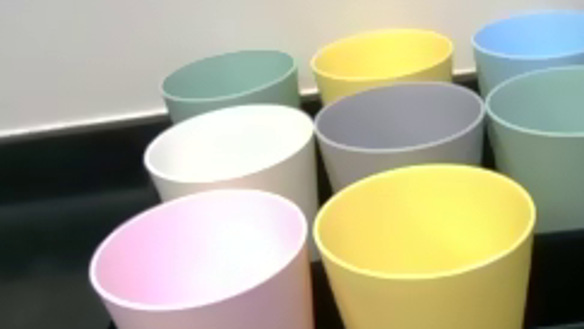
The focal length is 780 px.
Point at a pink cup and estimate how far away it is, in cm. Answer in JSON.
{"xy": [198, 267], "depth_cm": 29.9}
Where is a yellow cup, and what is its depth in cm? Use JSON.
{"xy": [424, 231], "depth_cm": 29.5}
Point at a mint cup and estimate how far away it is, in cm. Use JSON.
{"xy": [573, 116], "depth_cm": 35.9}
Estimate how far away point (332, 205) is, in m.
0.276
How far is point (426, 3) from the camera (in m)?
0.453
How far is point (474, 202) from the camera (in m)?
0.284
